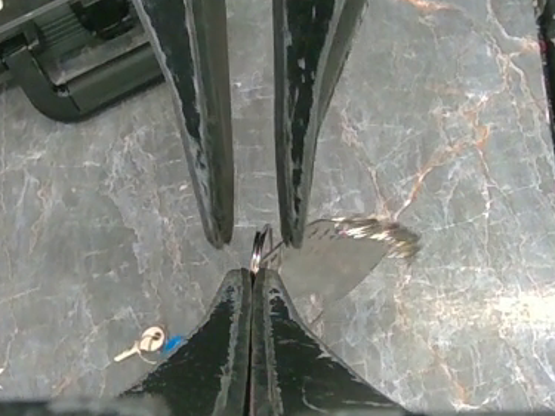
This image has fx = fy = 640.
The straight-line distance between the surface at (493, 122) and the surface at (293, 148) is 29.5 cm.
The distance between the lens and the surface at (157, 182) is 40.7 cm.
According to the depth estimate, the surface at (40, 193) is 41.6 cm from the camera.
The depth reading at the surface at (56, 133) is 43.1 cm.
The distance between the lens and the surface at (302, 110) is 12.5 cm.
